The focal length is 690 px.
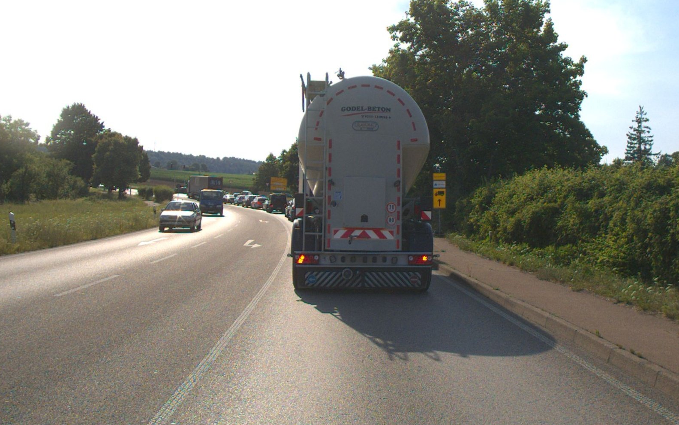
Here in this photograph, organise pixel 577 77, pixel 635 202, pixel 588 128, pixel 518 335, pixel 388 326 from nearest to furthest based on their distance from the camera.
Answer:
pixel 518 335 < pixel 388 326 < pixel 635 202 < pixel 588 128 < pixel 577 77

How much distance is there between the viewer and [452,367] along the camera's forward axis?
6666mm

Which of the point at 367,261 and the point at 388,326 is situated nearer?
the point at 388,326

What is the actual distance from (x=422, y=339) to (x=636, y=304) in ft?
12.9

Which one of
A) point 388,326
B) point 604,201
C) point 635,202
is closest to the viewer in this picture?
point 388,326

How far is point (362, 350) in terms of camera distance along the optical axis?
741cm

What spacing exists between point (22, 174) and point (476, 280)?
67.8 metres

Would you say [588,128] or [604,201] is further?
[588,128]

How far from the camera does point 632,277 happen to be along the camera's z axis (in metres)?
12.5

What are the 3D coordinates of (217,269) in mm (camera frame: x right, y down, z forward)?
(-2793, 1258, 16102)

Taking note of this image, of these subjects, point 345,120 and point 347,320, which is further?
point 345,120

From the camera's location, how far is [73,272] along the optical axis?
14982mm

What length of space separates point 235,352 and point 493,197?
19.5 meters

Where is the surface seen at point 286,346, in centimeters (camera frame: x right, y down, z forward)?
(-57, 139, 760)

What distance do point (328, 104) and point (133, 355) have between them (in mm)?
6521

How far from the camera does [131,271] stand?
1539 centimetres

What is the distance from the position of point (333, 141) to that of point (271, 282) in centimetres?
320

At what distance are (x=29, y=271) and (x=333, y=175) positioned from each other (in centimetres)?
730

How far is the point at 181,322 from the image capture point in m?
9.11

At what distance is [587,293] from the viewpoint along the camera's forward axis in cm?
1148

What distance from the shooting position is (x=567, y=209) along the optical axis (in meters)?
17.0

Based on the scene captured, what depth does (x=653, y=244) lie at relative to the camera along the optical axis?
12084 millimetres

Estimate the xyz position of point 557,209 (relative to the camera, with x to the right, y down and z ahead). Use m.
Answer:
(5.56, -0.06, 17.37)
